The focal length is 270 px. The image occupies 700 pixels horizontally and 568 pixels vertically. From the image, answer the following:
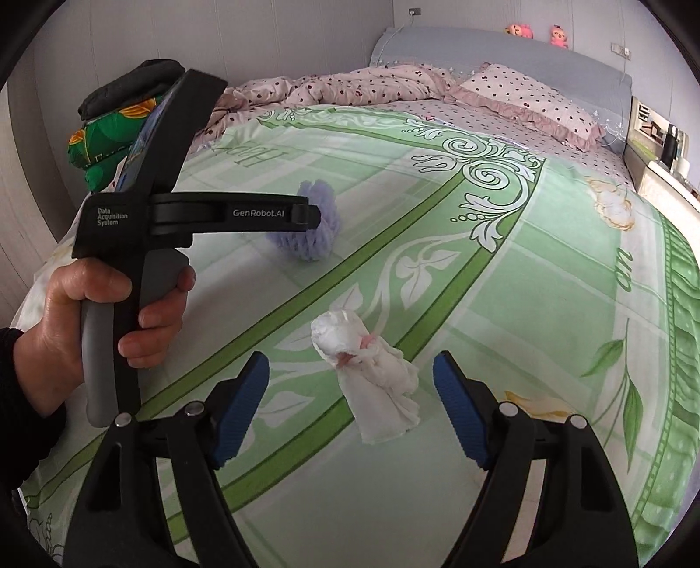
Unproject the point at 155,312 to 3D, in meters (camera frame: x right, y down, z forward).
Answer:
(-0.114, 0.017, 0.126)

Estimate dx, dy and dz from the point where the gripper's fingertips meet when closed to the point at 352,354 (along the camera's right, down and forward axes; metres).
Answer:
(0.000, 0.000, 0.008)

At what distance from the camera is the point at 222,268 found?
23.3 cm

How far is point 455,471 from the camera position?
10.4 centimetres

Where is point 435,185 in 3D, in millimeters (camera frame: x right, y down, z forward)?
(103, -120, 300)

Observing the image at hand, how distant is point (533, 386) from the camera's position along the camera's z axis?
0.128 metres

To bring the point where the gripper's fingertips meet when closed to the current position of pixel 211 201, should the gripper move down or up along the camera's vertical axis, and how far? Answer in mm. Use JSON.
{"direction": "up", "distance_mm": 75}

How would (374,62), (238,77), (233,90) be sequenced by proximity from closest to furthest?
(233,90) → (238,77) → (374,62)

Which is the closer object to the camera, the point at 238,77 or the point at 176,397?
the point at 176,397

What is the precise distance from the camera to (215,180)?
39.6 centimetres

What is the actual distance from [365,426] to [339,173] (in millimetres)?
324

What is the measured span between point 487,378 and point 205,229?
173 mm

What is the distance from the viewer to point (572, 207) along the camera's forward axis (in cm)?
23.2

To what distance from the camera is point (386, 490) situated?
103 millimetres

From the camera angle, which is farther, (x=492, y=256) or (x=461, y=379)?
(x=492, y=256)

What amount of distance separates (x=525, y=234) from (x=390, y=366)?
0.200 meters

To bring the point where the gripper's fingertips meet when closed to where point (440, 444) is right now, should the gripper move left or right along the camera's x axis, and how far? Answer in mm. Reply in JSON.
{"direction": "right", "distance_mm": 46}

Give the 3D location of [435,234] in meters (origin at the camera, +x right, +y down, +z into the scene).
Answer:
(0.079, -0.046, 0.241)

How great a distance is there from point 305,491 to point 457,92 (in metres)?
1.568

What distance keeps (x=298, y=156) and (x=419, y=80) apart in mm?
1212

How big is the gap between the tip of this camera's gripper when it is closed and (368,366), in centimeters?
1.3

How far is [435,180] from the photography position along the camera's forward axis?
0.308 m

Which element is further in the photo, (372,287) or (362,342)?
(372,287)

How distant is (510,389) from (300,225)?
0.154 m

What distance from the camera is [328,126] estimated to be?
48.4cm

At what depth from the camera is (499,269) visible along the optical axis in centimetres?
20.1

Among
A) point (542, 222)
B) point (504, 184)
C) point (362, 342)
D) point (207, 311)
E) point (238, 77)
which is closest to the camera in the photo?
point (362, 342)
